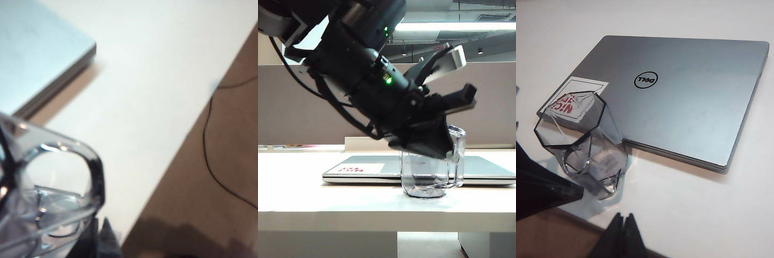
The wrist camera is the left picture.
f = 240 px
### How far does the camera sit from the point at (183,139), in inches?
7.9

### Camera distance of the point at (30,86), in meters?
0.177

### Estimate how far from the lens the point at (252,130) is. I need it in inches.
43.4

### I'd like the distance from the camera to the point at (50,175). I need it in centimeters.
16.9

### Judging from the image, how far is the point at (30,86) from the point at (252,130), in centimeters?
111.5

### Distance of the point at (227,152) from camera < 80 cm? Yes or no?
no

